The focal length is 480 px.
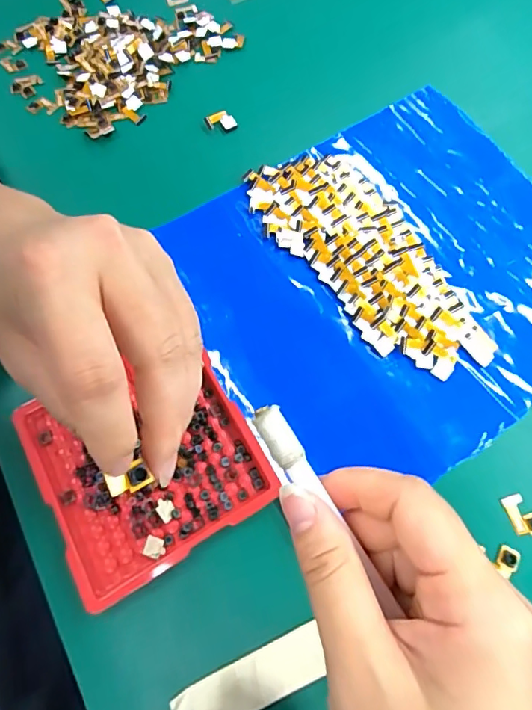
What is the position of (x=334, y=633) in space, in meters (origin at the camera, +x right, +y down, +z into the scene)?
(0.019, 0.078, 0.156)

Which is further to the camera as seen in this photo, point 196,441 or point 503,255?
point 503,255

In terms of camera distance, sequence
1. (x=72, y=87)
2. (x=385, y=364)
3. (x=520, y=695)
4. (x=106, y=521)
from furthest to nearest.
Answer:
(x=72, y=87) → (x=385, y=364) → (x=106, y=521) → (x=520, y=695)

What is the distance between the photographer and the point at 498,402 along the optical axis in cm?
26.3

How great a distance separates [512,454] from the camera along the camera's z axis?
0.26 metres

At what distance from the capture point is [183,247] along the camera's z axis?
0.919ft

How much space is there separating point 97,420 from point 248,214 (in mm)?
185

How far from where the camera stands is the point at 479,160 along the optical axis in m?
0.30

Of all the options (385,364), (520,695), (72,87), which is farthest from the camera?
(72,87)

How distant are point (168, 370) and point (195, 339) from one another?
0.02 m

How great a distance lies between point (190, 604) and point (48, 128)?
29.1cm

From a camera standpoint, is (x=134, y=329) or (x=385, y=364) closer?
(x=134, y=329)

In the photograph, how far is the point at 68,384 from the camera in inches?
5.09

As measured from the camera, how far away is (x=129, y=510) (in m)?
0.24

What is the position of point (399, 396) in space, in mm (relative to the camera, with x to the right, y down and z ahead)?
(69, 18, 264)

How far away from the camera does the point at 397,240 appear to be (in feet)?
0.92

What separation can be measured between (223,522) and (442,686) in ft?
0.39

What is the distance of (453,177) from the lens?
0.30 metres

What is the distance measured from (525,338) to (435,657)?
0.587 feet

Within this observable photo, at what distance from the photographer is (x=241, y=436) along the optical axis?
253 mm

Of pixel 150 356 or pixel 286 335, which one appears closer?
pixel 150 356

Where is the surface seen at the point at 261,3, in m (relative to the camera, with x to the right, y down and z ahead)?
(-0.003, -0.266, 0.325)

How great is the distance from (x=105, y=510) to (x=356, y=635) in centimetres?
13.5
